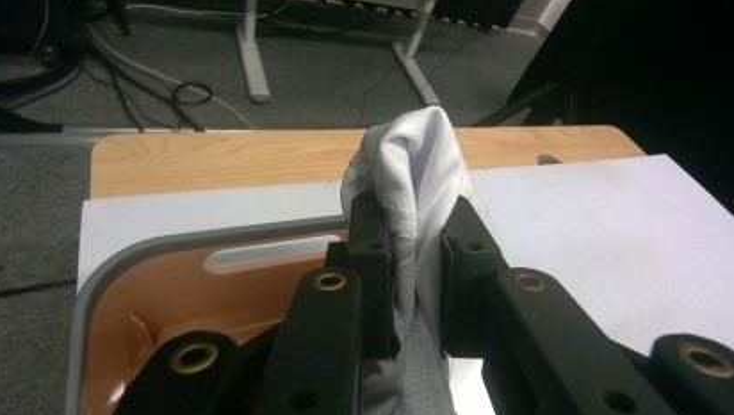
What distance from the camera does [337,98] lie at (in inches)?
60.46

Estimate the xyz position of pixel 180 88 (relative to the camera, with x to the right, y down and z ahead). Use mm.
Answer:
(-637, -409, 1327)

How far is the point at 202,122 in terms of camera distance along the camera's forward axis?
1261 mm

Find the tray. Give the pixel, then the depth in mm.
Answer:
(107, 262), 181 mm

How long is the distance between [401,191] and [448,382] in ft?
0.142

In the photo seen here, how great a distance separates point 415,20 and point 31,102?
1454 millimetres

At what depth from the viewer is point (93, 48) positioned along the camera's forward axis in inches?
52.08

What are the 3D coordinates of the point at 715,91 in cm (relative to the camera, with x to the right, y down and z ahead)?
(90.4, -30.1, 98.9)

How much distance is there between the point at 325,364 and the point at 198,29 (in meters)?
1.825

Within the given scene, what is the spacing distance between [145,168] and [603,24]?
1490 mm

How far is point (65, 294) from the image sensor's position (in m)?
0.847

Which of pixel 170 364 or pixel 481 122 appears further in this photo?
pixel 481 122

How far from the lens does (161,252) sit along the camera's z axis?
0.199 metres

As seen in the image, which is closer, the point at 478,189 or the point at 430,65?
the point at 478,189

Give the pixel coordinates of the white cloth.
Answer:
(412,162)

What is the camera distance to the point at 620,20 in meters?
1.275

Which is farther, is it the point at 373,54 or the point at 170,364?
the point at 373,54

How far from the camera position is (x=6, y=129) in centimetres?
102.9

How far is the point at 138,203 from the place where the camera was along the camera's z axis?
0.305 metres
